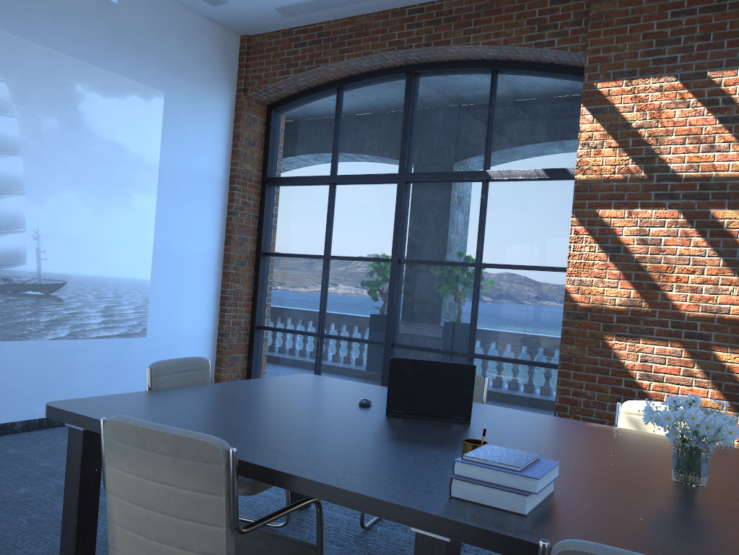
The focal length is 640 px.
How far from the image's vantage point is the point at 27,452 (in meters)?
4.66

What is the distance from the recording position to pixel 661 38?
15.4 ft

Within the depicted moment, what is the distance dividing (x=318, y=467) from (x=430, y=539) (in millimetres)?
440

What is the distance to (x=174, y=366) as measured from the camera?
346cm

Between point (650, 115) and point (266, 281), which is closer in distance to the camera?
point (650, 115)

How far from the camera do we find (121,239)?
586 cm

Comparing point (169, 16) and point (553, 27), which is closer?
point (553, 27)

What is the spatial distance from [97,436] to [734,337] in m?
4.04

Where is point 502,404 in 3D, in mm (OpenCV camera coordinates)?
(1198, 910, 5756)

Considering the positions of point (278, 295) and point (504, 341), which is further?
point (278, 295)

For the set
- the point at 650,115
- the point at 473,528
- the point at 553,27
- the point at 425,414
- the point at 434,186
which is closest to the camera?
the point at 473,528

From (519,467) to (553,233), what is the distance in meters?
4.07

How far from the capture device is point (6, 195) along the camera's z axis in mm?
4953

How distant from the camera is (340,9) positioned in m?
6.05

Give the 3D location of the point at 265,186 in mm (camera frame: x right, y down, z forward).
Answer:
(-1164, -1305, 7185)

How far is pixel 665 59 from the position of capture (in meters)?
4.67

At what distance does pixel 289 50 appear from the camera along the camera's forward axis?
658 cm

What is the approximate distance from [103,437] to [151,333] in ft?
14.2

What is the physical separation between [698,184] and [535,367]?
77.4 inches

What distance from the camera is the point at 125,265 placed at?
5910 mm

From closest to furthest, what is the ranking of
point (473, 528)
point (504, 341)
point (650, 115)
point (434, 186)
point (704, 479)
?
point (473, 528) < point (704, 479) < point (650, 115) < point (504, 341) < point (434, 186)

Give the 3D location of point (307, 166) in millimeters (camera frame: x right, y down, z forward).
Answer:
(-683, -1491, 6994)

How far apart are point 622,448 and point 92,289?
4.65 metres
